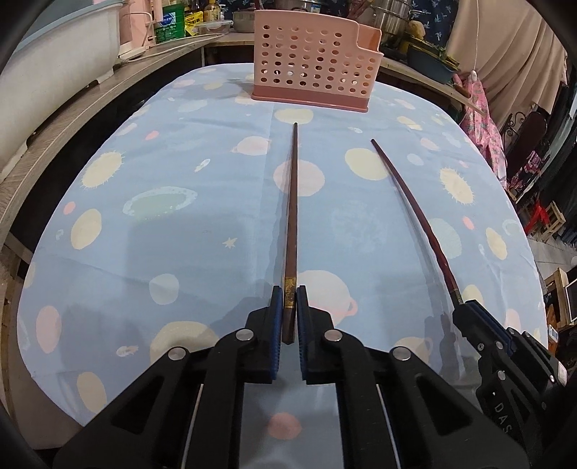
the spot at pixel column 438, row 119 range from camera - 357 millimeters
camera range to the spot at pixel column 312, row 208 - 181 millimeters
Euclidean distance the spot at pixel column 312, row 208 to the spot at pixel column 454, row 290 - 136 millimeters
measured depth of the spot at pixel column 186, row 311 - 127 millimeters
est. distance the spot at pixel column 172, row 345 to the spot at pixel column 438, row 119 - 567 millimeters
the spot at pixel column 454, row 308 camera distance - 127 millimeters
